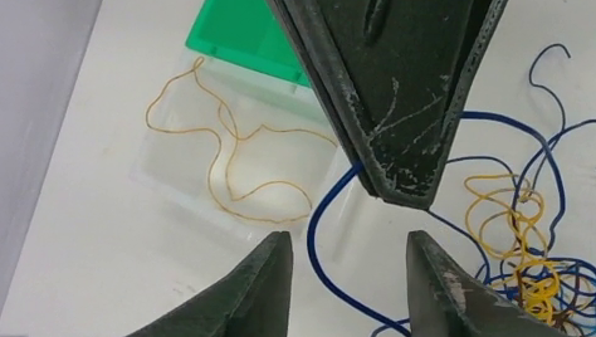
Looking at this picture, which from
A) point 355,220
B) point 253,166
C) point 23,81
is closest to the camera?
point 355,220

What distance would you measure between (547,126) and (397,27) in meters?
0.314

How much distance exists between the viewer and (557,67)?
1.259ft

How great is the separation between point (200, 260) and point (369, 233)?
0.561ft

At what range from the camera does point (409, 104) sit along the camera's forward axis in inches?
4.40

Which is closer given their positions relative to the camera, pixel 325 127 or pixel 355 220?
pixel 355 220

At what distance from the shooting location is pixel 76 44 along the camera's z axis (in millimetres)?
684

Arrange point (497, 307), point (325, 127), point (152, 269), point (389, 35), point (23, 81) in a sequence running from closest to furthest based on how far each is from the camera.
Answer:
point (497, 307)
point (389, 35)
point (325, 127)
point (152, 269)
point (23, 81)

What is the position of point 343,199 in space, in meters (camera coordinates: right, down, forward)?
(0.039, 0.025, 0.444)

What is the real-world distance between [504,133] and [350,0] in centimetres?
32.2

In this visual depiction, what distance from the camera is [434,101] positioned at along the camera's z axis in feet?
0.370

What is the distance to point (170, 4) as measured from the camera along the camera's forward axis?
619 mm

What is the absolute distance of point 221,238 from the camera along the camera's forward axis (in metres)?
0.508

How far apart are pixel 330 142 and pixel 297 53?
1.154ft

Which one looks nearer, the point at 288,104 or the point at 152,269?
the point at 288,104

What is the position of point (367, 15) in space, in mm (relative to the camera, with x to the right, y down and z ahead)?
(14, -30, 107)

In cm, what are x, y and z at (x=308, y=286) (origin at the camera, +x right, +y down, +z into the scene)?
(1.0, 9.7, 45.1)

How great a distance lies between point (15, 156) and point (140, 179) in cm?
17.8

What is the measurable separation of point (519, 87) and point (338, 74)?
1.087ft

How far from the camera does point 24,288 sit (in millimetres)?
635

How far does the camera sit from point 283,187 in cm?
48.2

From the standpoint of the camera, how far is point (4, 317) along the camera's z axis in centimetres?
64.1

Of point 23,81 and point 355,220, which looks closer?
point 355,220
